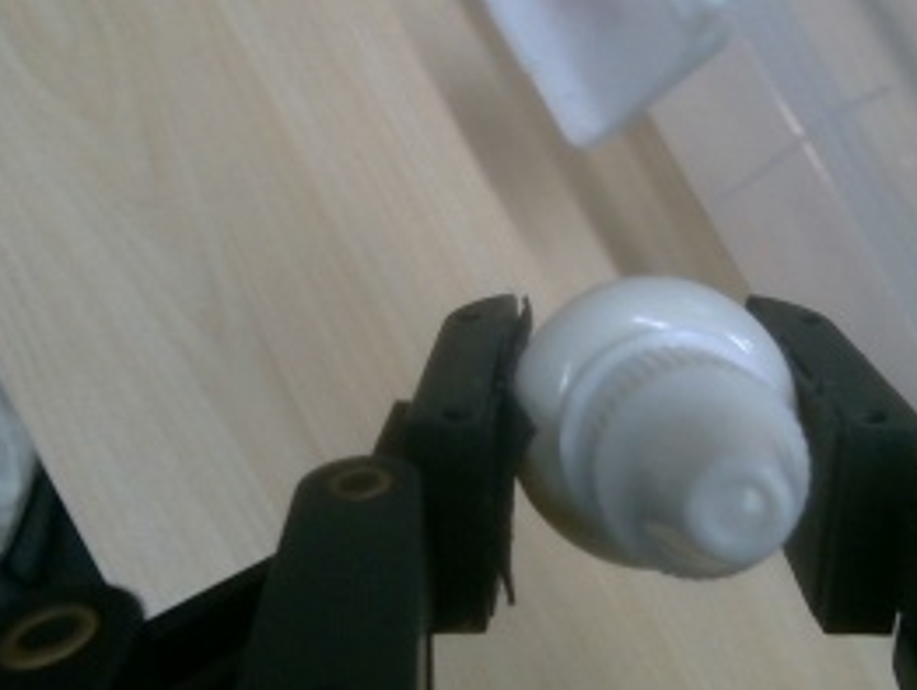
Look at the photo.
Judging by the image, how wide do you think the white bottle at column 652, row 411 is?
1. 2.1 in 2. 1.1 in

2.

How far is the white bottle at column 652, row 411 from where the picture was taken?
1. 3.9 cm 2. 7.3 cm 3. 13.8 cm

2.

